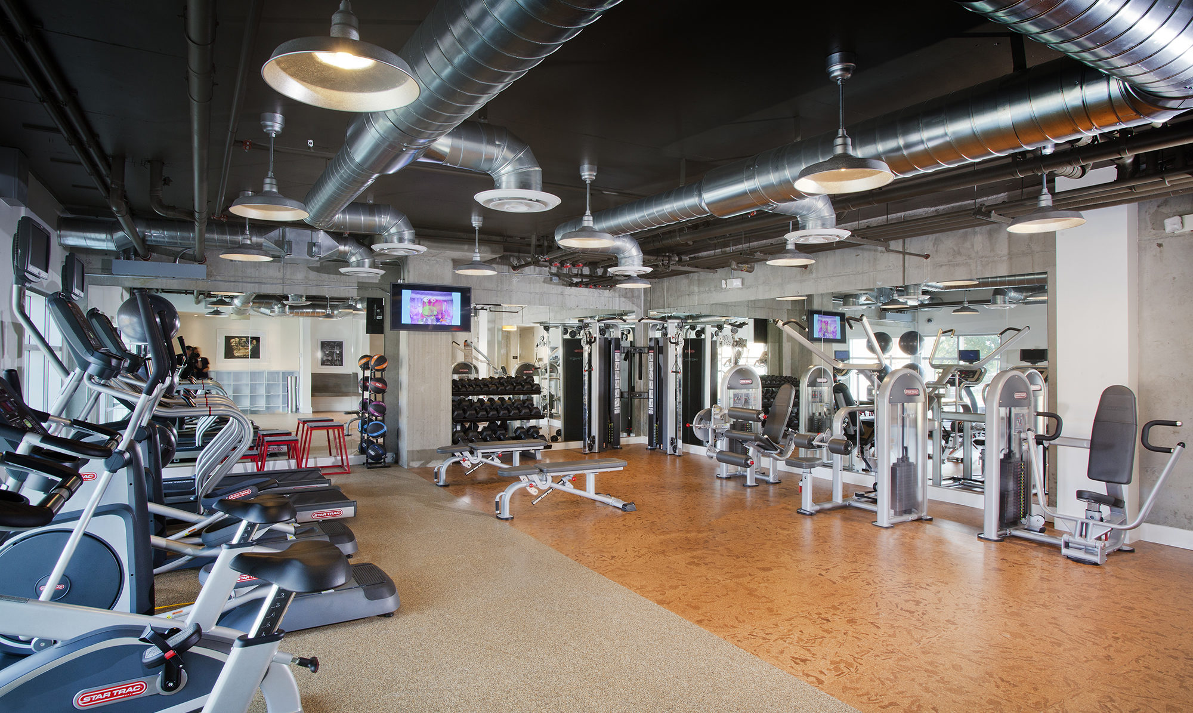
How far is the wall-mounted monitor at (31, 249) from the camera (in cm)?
344.7
